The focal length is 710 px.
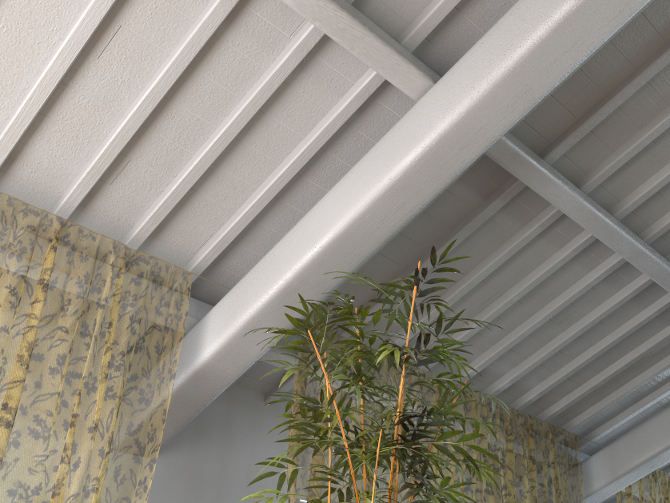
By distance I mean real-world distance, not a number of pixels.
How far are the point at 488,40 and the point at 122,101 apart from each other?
1774 mm

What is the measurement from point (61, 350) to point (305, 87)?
7.49 meters

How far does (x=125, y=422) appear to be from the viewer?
8944mm

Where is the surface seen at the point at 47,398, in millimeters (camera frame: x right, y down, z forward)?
(-3848, 1968, 9517)

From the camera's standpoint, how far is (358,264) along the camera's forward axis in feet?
12.4

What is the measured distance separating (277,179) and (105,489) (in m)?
6.04

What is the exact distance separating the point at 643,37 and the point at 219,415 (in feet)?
11.9

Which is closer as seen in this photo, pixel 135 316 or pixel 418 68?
pixel 418 68

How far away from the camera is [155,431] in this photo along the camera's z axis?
30.2 ft

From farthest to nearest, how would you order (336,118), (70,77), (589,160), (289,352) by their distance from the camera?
(289,352) > (589,160) > (336,118) > (70,77)

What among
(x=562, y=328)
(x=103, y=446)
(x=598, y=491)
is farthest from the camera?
(x=103, y=446)

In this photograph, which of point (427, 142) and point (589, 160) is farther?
point (589, 160)

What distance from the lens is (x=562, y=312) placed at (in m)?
5.51

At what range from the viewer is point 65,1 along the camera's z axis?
10.1ft

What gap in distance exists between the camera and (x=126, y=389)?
934cm

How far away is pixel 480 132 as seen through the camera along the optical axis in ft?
10.9

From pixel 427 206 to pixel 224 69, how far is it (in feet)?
5.01

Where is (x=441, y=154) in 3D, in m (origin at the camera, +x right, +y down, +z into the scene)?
(0.51, -0.46, 3.37)

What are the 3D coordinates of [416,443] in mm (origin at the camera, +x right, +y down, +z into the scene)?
(330, 780, 2897)

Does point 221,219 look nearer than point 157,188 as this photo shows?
No

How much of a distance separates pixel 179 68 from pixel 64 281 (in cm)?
737

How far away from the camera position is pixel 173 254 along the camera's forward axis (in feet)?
13.9

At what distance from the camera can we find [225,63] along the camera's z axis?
3436mm
